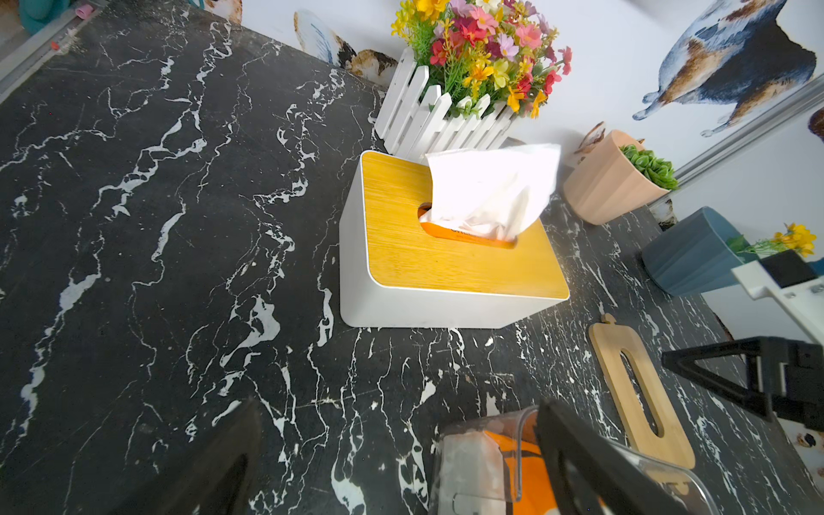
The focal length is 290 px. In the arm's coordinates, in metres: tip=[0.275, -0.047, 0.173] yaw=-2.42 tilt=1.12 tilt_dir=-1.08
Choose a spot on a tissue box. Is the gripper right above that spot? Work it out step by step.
Tissue box: pixel (416, 280)
Where the gripper would land: (312, 441)
Gap right in the picture ≈ 0.042 m
Gap up in the picture ≈ 0.091 m
Picture right, in the arm's axes = (cos(yaw), sin(yaw)) = (cos(-2.42), sin(-2.42)) = (-0.751, -0.661)
Picture up, in the arm's axes = (-sin(yaw), cos(yaw)) = (0.661, -0.751)
Move = gap right × picture right + gap up × picture up = 0.042 × (-0.751, -0.661) + 0.091 × (0.661, -0.751) = (0.029, -0.096) m
Target = tip + move = (0.275, -0.047) + (0.029, -0.096) = (0.304, -0.143) m
Length of the move = √(0.029² + (-0.096)²) = 0.100 m
Lined up (within 0.02 m)? 0.100 ≥ 0.02, so no
